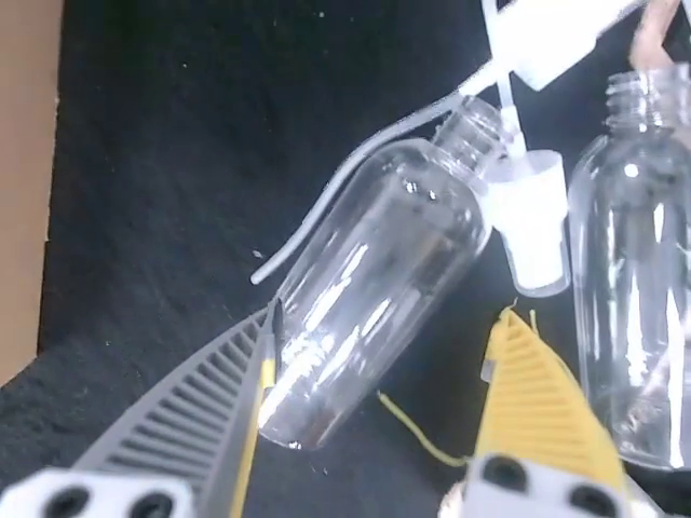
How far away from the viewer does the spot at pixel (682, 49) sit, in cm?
The camera is 14.6 cm from the spot at pixel (682, 49).
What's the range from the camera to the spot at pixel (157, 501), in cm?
Looks like 7.0 cm.
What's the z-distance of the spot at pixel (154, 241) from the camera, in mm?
182 mm.
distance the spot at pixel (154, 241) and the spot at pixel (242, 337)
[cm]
About 8.3 cm.
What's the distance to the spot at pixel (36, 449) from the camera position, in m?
It's about 0.211 m away.
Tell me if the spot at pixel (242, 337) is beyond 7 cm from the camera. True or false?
True
